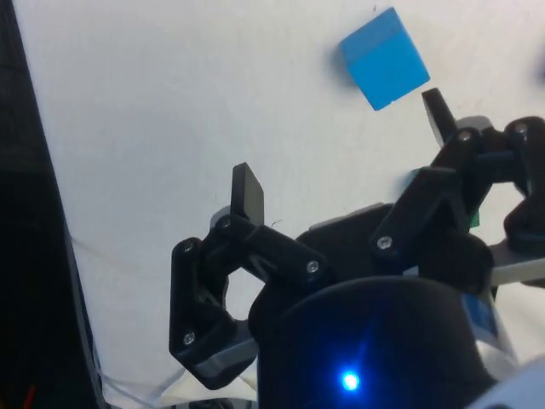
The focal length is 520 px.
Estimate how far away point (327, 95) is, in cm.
47.3
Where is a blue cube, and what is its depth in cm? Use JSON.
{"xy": [385, 64], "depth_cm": 39.9}
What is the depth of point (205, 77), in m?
0.464
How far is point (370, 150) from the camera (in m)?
0.510
